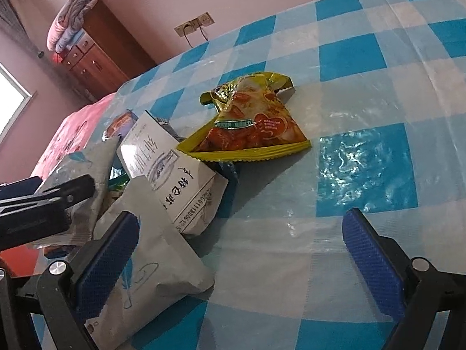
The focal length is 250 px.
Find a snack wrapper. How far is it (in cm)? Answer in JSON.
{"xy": [253, 127], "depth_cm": 16.7}
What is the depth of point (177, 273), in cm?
12.6
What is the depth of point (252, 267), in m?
0.131
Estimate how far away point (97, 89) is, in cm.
226.9
